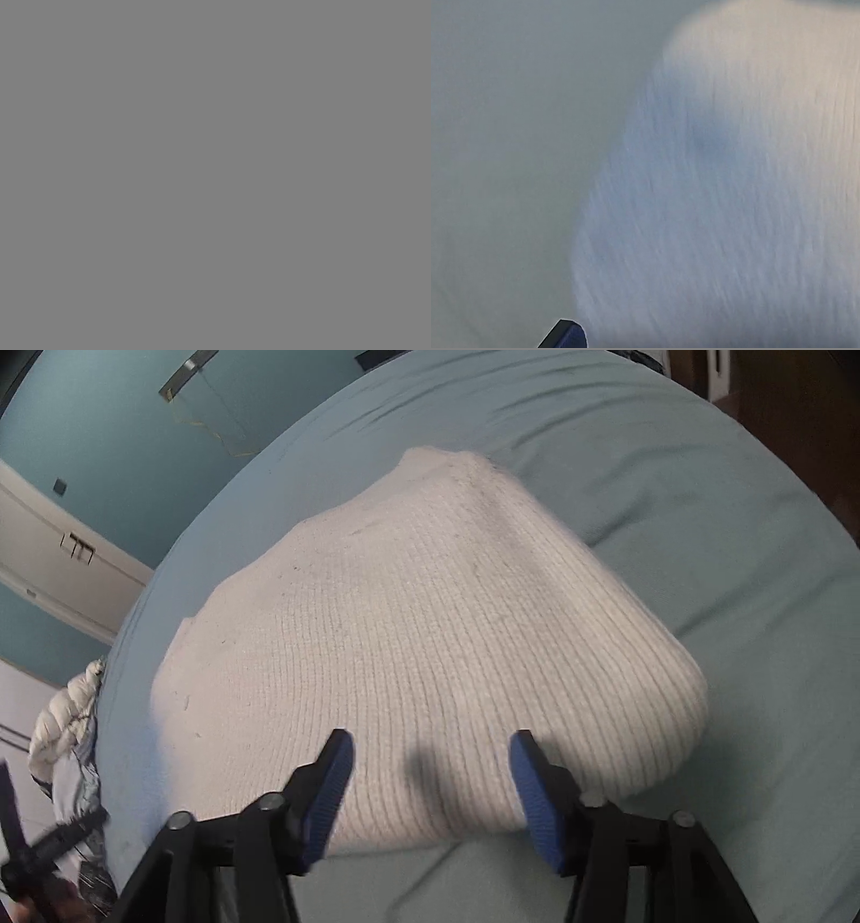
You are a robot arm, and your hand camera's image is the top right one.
[INFO] the spot at (729, 252) range from camera: 17 centimetres
[INFO] the pale blue-green bed sheet at (457, 165) → the spot at (772, 16) length: 26 centimetres
[INFO] the pale blue-green bed sheet at (457, 165) z-depth: 25 centimetres
[INFO] greater camera distance (the spot at (772, 16), the spot at (837, 311)): the spot at (772, 16)
[INFO] camera range to the spot at (665, 342): 16 centimetres
